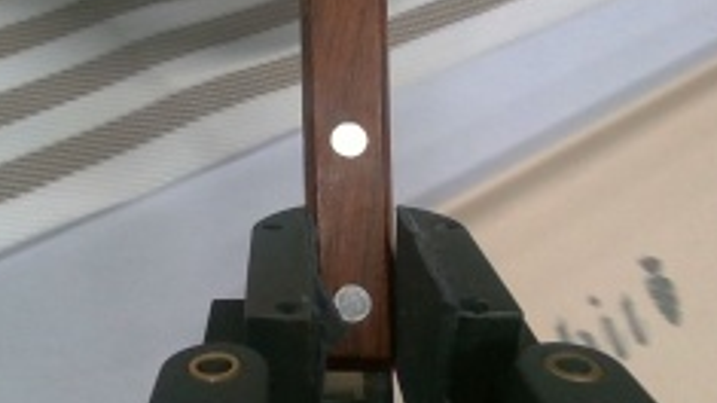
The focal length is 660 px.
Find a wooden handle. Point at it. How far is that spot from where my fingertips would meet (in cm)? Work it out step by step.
Where the fingertips would meet: at (346, 268), depth ≈ 11.2 cm
Wooden handle: at (346, 56), depth ≈ 9.9 cm
Forward = object depth − fingertip depth = 9.9 − 11.2 = -1.3 cm
Right of the fingertips ≈ -0.1 cm
Down from the fingertips ≈ -3.2 cm
Distance = √(forward² + right² + down²) = √((-1.3)² + (-0.1)² + (-3.2)²) = 3.5 cm
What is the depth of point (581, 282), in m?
0.18
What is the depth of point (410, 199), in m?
0.19
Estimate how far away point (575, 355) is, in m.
0.08
